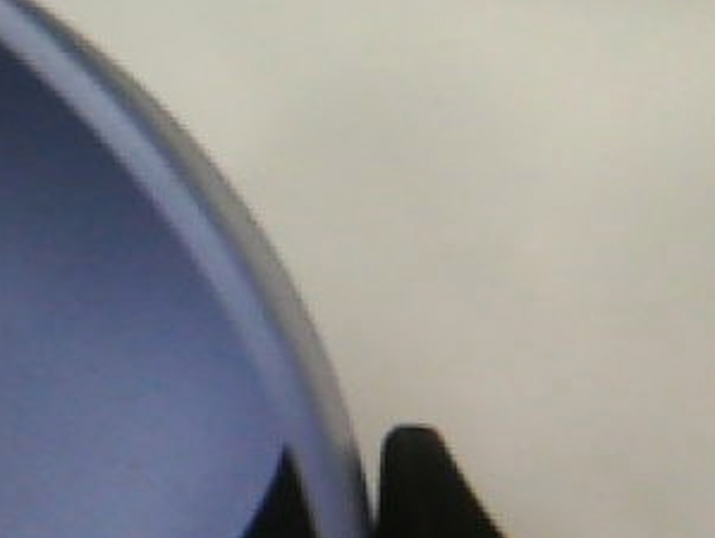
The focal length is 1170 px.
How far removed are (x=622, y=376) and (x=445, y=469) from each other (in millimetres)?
257

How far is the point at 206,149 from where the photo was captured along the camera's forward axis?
15.73 inches

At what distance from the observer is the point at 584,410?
36.4cm

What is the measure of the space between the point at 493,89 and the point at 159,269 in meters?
0.216

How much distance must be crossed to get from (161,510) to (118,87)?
0.180ft

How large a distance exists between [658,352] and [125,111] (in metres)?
0.257

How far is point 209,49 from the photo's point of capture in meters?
0.383

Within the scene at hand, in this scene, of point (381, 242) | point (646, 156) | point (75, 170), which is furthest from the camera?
point (381, 242)

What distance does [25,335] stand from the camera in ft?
0.476

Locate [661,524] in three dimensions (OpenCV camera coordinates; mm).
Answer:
(94, 79, 367)

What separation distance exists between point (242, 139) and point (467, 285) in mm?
91

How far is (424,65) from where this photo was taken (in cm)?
34.5

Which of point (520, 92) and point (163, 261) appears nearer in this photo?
point (163, 261)

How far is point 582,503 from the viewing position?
37.8cm

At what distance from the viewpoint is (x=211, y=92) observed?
15.34 inches

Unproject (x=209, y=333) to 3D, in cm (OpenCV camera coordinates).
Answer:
(-1.7, 0.7, 13.8)

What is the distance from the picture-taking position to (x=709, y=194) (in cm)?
31.7

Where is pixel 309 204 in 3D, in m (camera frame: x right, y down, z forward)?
(-0.016, -0.021, 0.387)

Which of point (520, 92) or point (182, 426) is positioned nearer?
point (182, 426)

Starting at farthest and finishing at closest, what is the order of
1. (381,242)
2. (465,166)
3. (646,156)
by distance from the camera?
(381,242)
(465,166)
(646,156)

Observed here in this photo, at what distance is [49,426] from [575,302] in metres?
0.228

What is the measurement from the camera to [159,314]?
13.9 cm

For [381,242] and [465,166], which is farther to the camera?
[381,242]
